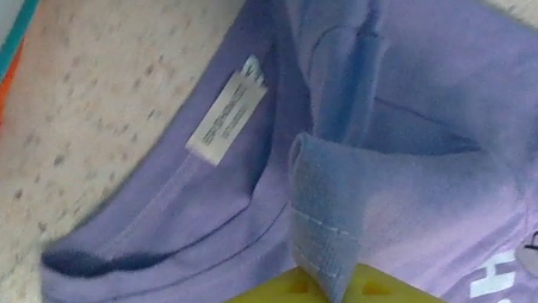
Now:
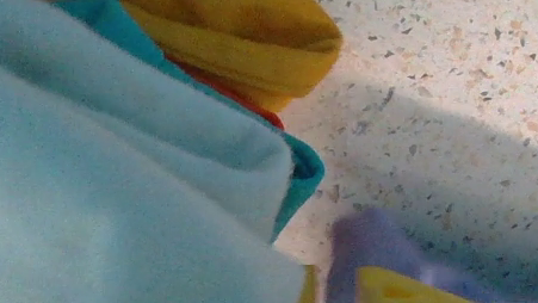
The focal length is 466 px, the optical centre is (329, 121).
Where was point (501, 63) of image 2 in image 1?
out of view
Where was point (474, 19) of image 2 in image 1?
out of view
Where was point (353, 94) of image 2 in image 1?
out of view
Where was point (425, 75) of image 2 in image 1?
out of view
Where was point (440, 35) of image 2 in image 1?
out of view
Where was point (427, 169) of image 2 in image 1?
out of view
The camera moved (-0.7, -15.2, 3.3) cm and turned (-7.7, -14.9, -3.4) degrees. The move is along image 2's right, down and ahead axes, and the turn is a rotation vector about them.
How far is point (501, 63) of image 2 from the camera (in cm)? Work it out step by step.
In image 1: out of view, so can't triangulate
Depth by eye ~ 14.8 cm
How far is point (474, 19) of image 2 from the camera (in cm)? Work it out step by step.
In image 1: out of view, so can't triangulate
Depth by eye ~ 14.3 cm
